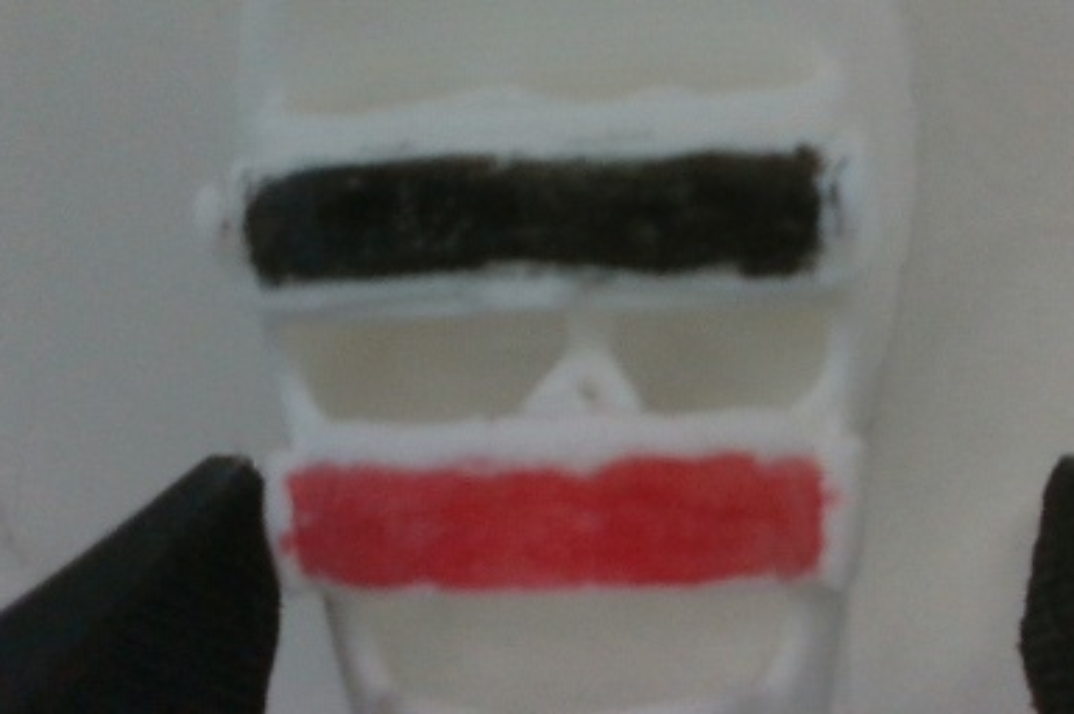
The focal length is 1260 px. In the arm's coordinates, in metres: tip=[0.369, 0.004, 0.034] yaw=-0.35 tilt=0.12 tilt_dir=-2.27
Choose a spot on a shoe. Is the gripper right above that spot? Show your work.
Shoe: pixel (550, 271)
Where the gripper would land: (662, 466)
Error right in the picture ~ -0.008 m
Error up in the picture ~ 0.041 m
Picture right, in the arm's axes = (cos(yaw), sin(yaw)) = (cos(-0.35), sin(-0.35)) = (0.939, -0.343)
Picture up, in the arm's axes = (-sin(yaw), cos(yaw)) = (0.343, 0.939)
Move = error right * picture right + error up * picture up = -0.008 * (0.939, -0.343) + 0.041 * (0.343, 0.939) = (0.007, 0.041) m
Target = tip + move = (0.369, 0.004) + (0.007, 0.041) = (0.376, 0.045) m
Length of the move = sqrt(0.007**2 + 0.041**2) = 0.042 m
Lined up (within 0.02 m)? 0.042 >= 0.02, so no
